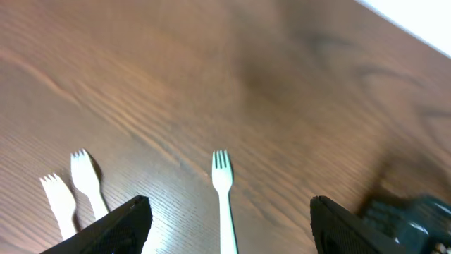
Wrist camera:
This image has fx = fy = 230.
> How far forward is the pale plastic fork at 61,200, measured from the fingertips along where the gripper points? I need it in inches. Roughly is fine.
Around 6 in forward.
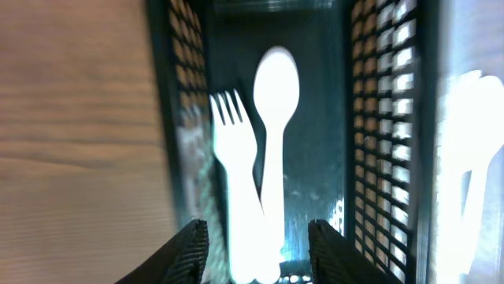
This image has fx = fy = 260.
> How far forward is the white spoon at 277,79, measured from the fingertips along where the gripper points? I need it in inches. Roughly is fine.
Around 5 in forward.
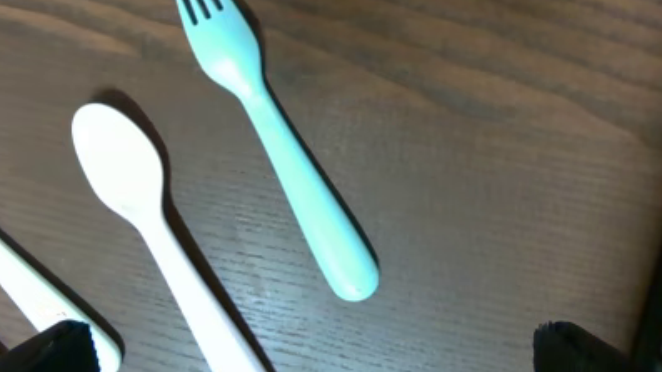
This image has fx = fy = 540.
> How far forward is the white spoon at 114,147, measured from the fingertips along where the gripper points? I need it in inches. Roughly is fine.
Around 6 in forward.
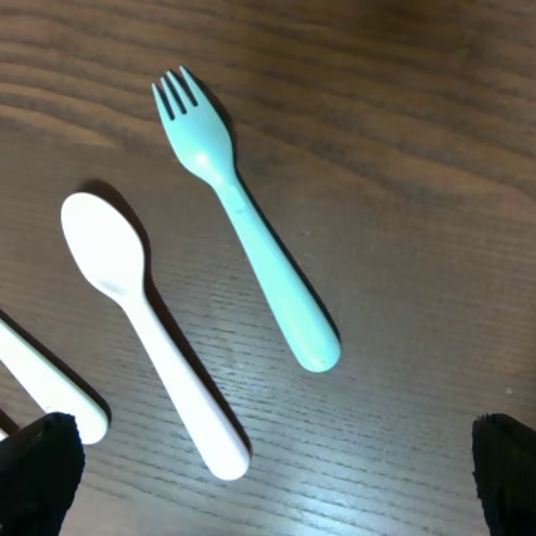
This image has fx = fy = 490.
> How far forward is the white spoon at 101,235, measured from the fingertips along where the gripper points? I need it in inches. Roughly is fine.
Around 6 in forward.
